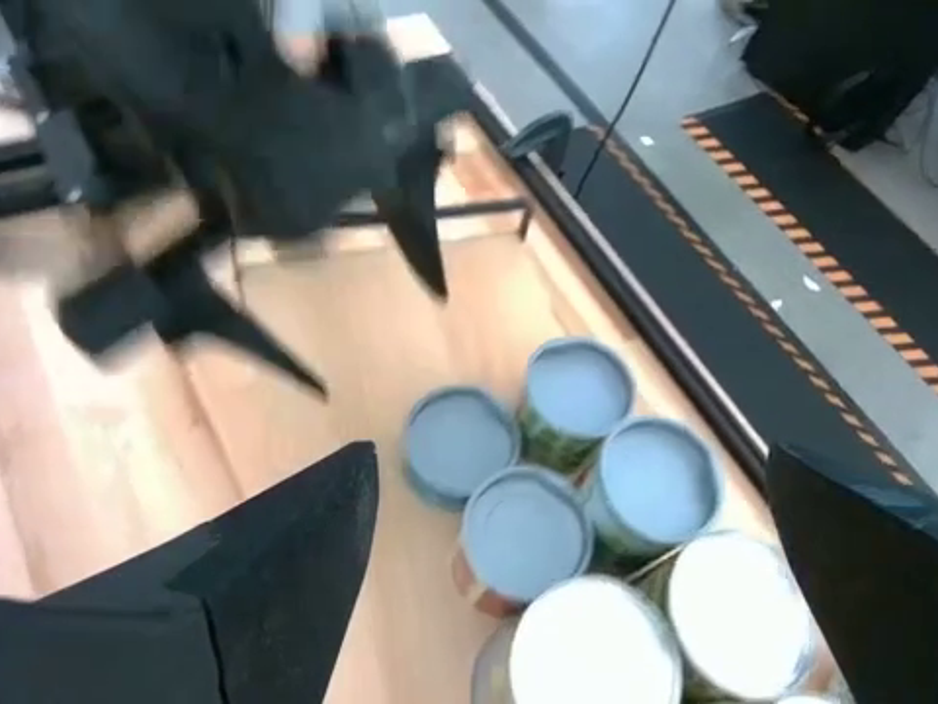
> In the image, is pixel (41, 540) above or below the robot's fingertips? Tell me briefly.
Pixel (41, 540) appears below the robot's fingertips in the image.
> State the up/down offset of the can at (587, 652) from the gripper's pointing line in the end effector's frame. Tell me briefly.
Target offset 138 millimetres down.
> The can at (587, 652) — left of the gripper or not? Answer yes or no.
No
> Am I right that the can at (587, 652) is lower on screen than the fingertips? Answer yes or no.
Yes.
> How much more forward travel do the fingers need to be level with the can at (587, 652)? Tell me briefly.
Estimated 93 millimetres.
